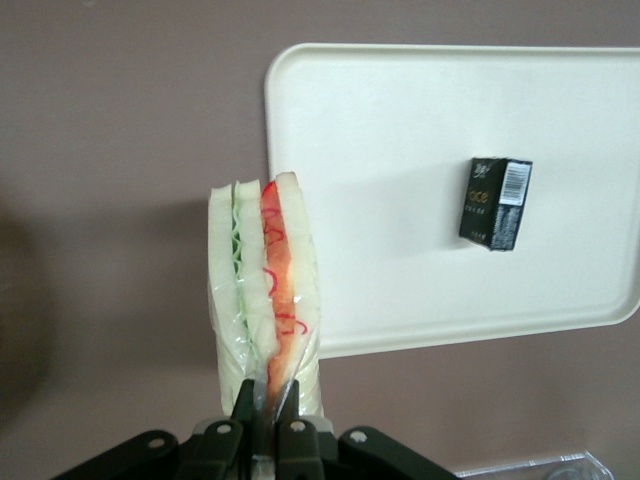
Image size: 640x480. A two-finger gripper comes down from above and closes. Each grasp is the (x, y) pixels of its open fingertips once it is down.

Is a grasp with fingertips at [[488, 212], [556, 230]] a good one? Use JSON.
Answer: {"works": false, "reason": "finger_hits_object"}

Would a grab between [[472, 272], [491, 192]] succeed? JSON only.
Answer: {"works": false, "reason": "finger_hits_object"}

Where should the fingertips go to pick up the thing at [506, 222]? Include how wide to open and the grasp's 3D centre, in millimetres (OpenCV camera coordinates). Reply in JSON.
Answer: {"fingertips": [[470, 249], [509, 154]], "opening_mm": 86, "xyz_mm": [143, -37, 332]}

